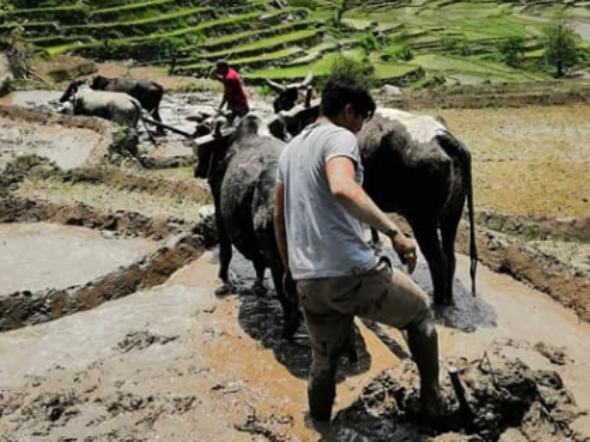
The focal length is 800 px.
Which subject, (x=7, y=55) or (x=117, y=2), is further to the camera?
(x=7, y=55)

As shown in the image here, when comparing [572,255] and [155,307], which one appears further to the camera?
[572,255]

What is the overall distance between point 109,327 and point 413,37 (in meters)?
25.6

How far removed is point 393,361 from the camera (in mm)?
5361

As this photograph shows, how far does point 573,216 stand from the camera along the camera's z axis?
27.7 feet

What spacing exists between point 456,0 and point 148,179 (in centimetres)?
3974

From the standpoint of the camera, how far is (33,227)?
8.75m

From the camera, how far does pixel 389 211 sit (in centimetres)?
656

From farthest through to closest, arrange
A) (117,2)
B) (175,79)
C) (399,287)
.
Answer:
(175,79) > (117,2) > (399,287)

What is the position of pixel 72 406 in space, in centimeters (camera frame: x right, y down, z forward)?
(-124, 104, 454)

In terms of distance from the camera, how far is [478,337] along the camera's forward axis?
5836 mm

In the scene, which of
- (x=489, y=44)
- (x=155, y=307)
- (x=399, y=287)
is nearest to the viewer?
(x=399, y=287)

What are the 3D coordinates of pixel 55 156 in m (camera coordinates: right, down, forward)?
(-3.68, -0.98, 12.61)

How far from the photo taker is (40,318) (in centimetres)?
596

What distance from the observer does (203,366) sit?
5.17 m

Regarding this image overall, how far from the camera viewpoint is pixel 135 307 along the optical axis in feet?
20.4

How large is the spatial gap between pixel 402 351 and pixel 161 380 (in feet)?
5.52

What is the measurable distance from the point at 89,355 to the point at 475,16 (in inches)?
1445

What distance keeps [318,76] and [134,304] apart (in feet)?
41.6

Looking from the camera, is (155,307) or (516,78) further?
(516,78)

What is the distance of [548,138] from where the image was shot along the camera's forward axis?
11.3m

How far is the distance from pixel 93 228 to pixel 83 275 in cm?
141

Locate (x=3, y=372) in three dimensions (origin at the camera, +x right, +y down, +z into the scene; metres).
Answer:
(-1.84, 0.96, 5.16)
